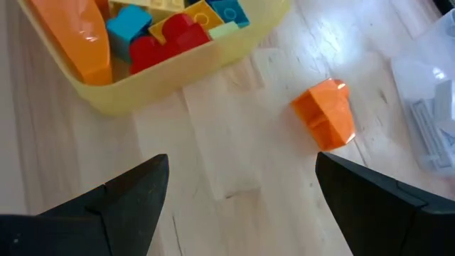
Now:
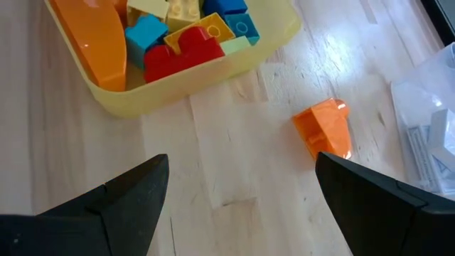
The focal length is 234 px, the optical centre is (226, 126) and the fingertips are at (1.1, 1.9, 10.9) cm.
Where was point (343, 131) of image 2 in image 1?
[345, 112]
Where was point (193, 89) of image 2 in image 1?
[185, 81]
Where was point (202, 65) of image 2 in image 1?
[189, 52]
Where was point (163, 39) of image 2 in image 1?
[147, 30]
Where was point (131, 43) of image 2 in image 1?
[115, 36]
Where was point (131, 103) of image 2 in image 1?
[118, 97]
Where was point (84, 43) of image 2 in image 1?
[62, 35]
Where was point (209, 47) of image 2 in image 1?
[195, 33]
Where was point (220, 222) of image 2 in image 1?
[224, 214]
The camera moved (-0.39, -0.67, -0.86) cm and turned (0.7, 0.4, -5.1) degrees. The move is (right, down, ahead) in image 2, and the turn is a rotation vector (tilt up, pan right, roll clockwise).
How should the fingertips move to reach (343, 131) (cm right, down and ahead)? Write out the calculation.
Match in image 1: (345, 112)
Lens distortion: small
With the camera's turn undone = (345, 112) rotated by (-0.7, -0.4, 5.1) degrees = (344, 125)
Parallax in y = 125 − 131 = -6 px, too small to triangulate
Estimated depth ≈ 23.7 cm
Right of the camera ≈ 12.0 cm
Down from the camera ≈ 0.5 cm
From the fingertips = (right, down, depth) − fingertips = (12.0, 0.5, 23.7) − (1.1, 1.9, 10.9) = (10.9, -1.4, 12.8) cm
Between the fingers? no
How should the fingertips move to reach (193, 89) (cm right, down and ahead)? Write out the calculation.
Match in image 1: (185, 81)
Lens distortion: small
With the camera's turn undone = (185, 81) rotated by (-0.7, -0.4, 5.1) degrees = (187, 80)
Parallax in y = 80 − 89 = -9 px, too small to triangulate
Estimated depth ≈ 21.3 cm
Right of the camera = (x − centre x) × depth ÷ focal length = (193 − 226) × 21.3 ÷ 234 = -3.0 cm
Down from the camera = (y − centre y) × depth ÷ focal length = (89 − 126) × 21.3 ÷ 234 = -3.4 cm
From the fingertips = (right, down, depth) − fingertips = (-3.0, -3.4, 21.3) − (1.1, 1.9, 10.9) = (-4.1, -5.3, 10.4) cm
Between the fingers? no
